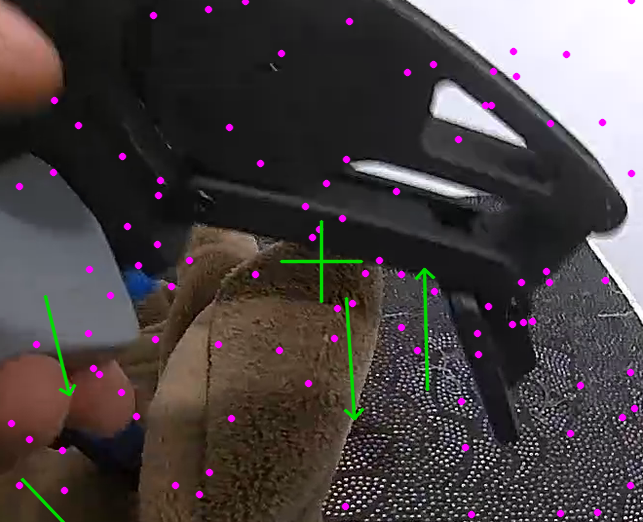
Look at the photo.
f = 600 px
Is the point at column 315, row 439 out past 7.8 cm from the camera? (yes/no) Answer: yes
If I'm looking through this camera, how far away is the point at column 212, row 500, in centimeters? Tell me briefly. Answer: Estimated at 10.0 cm.
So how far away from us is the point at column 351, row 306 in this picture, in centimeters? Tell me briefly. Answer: Roughly 13.2 cm.
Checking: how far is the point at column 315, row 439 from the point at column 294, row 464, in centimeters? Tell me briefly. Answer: Somewhere around 0.7 cm.
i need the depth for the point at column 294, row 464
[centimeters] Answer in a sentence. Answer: I'd say 10.8 cm.
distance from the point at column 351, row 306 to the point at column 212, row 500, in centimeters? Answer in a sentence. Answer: My estimate is 5.2 cm.
